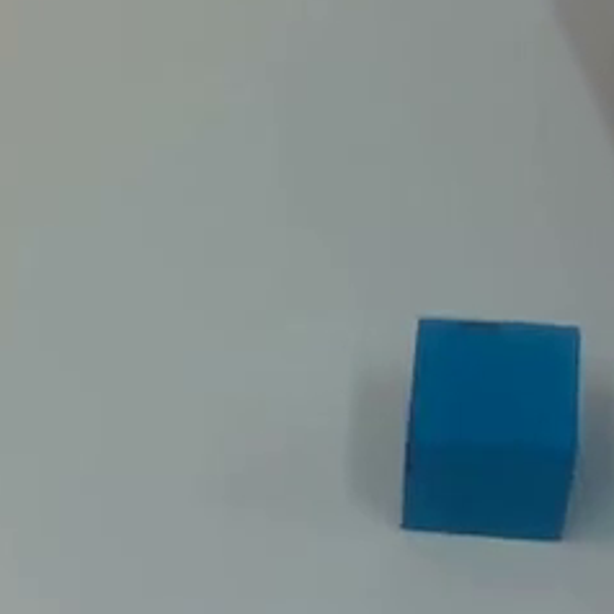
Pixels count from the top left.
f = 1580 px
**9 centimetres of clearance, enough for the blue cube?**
yes

